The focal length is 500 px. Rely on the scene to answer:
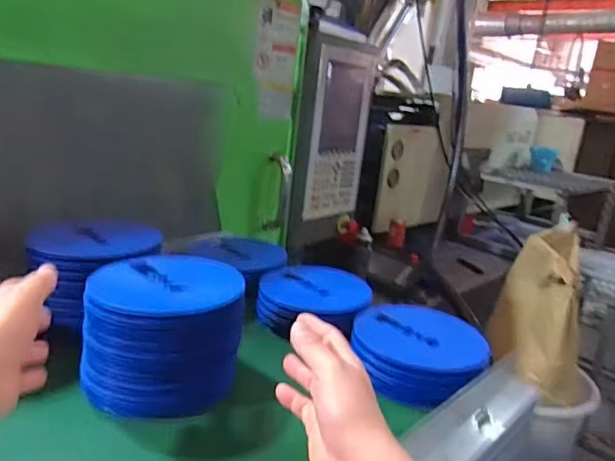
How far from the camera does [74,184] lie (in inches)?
34.26

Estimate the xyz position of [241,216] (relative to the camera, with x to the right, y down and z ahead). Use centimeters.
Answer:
(-15.9, -3.4, 121.0)

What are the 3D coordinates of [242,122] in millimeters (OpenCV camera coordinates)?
(-146, -244, 1127)

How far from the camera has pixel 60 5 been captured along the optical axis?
0.828 metres

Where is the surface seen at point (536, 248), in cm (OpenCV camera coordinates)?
(71.8, 5.7, 156.8)

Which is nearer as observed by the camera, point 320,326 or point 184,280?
point 320,326

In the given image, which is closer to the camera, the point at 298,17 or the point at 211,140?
the point at 211,140

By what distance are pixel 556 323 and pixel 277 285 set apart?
3.353 ft

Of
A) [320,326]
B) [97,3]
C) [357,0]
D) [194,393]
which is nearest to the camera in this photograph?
[320,326]

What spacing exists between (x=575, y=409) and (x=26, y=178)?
166.9 cm

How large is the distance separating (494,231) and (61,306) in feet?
8.386

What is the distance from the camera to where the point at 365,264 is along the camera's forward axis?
1737mm

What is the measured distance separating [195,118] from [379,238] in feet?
3.997

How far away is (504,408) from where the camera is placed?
0.616 m

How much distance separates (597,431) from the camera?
228.7 centimetres

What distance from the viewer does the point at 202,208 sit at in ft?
3.630

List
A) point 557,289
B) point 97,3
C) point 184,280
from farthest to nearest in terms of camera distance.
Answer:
point 557,289, point 97,3, point 184,280

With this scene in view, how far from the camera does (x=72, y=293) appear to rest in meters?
0.587

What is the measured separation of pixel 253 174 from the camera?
1.196 m

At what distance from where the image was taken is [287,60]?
1.178 meters

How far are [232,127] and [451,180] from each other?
145.0 cm

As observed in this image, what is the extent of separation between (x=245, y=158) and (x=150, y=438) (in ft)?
2.514

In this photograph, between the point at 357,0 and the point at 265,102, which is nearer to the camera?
the point at 265,102
